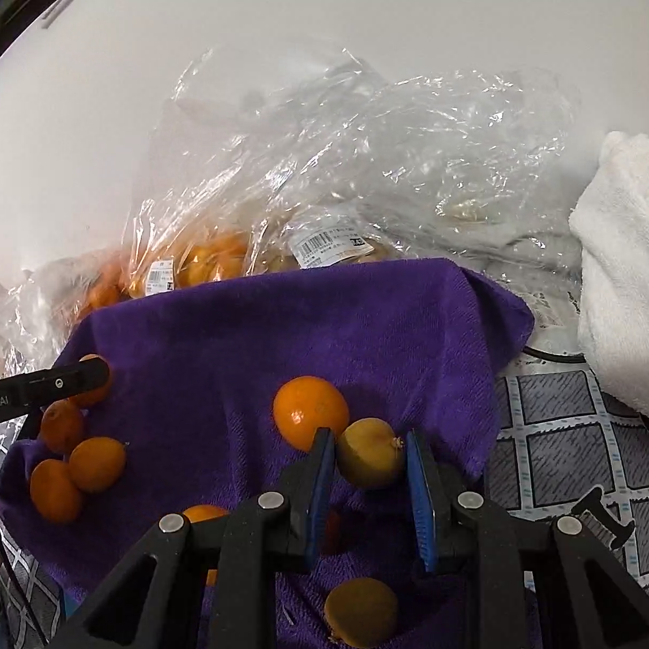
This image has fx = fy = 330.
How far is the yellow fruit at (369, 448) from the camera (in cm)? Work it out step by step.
True size ≈ 2.7 cm
Endpoints: (367, 417), (373, 489)
Size in the image = sqrt((373 - 367)^2 + (489 - 417)^2) = 72 px
Depth = focal length * true size / size in the image = 330 * 2.7 / 72 = 12.4 cm
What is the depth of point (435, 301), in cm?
16.4
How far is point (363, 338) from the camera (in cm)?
18.1
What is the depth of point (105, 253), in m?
0.320
